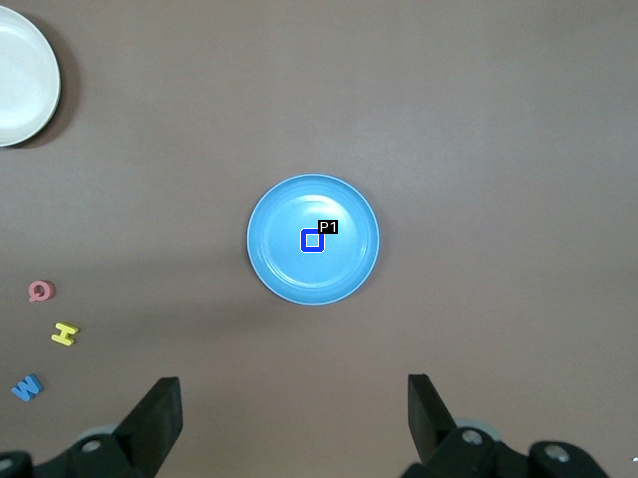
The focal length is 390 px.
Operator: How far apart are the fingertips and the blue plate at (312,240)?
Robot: 43.7 cm
